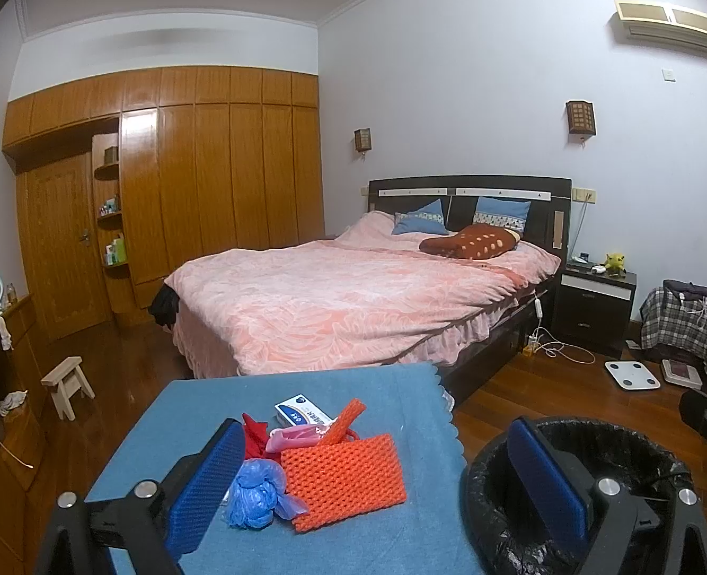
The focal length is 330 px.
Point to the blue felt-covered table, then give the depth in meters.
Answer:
(323, 574), 0.237 meters

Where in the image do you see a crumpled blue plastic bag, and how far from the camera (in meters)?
(254, 495), 0.296 meters

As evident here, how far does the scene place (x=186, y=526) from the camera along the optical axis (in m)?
0.062

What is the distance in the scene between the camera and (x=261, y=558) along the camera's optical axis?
255 mm

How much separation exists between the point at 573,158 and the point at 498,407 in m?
1.720

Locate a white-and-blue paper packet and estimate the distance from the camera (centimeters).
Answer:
(301, 413), 48.2 centimeters

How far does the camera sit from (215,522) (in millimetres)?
300

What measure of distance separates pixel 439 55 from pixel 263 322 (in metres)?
2.728

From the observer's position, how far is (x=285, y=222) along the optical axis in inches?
141.41

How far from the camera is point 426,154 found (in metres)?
2.636

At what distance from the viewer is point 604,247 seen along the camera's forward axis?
5.449 ft

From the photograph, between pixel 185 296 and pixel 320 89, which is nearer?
pixel 185 296

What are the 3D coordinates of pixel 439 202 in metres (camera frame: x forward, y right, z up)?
(2.556, 0.695, 0.713)

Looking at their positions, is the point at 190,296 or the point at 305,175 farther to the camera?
the point at 305,175

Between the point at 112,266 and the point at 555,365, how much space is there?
11.870 ft

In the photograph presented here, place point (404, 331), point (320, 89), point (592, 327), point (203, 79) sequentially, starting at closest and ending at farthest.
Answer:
1. point (404, 331)
2. point (592, 327)
3. point (203, 79)
4. point (320, 89)

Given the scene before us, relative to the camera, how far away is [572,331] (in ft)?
5.333

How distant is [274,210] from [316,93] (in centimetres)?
157.3

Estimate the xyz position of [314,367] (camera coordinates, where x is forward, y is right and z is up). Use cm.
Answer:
(77.8, -9.8, -19.4)

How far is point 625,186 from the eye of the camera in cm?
146.3
